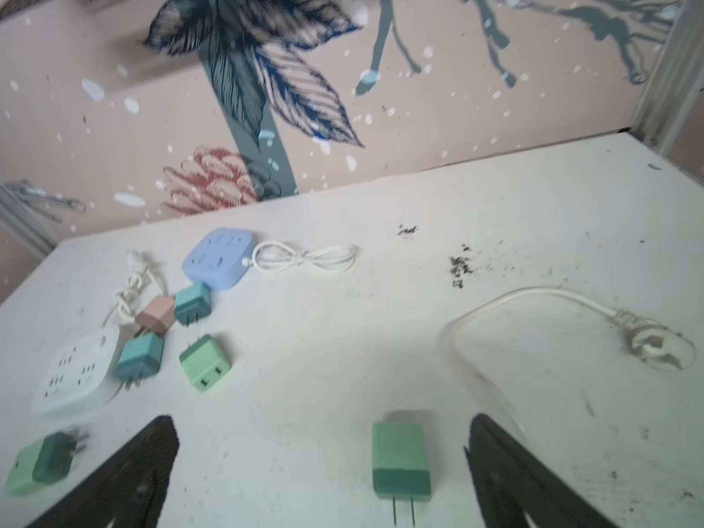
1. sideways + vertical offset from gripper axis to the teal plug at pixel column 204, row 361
To line the gripper up with the teal plug at pixel column 204, row 361 in its own frame, it should move 12.7 centimetres to the left and 15.5 centimetres down.
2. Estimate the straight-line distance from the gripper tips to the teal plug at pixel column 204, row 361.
From the end effector fingertips to the teal plug at pixel column 204, row 361 it is 27.3 centimetres.
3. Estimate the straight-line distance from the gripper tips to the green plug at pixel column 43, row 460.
From the end effector fingertips to the green plug at pixel column 43, row 460 it is 37.2 centimetres.
